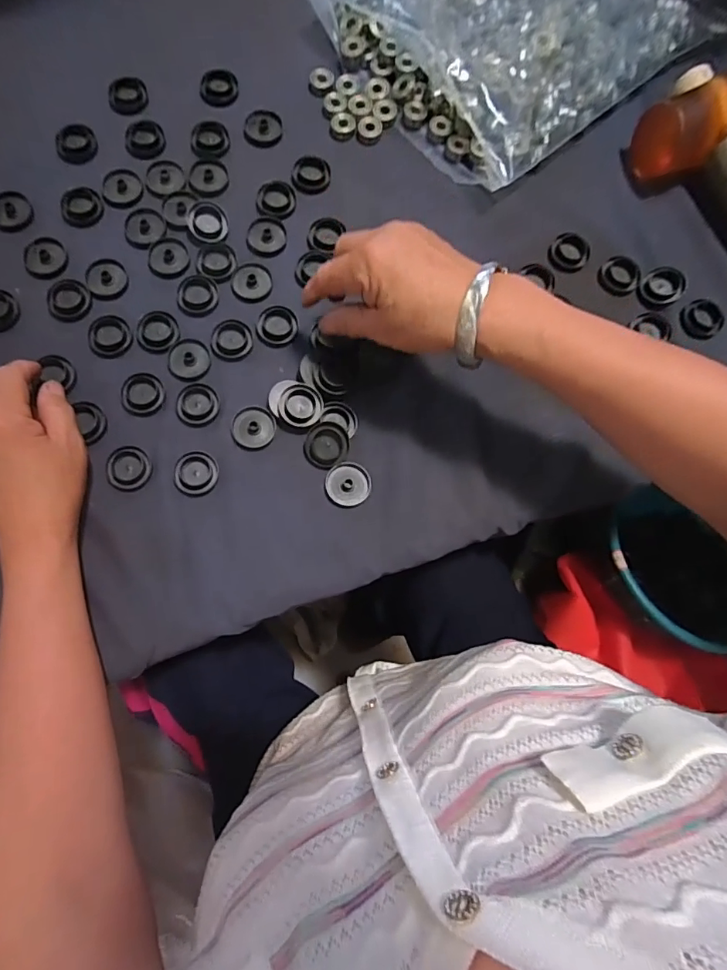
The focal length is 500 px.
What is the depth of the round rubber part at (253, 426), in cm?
38.2
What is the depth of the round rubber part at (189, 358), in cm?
39.2
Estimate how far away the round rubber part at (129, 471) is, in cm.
37.2
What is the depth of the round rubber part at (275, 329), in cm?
39.9
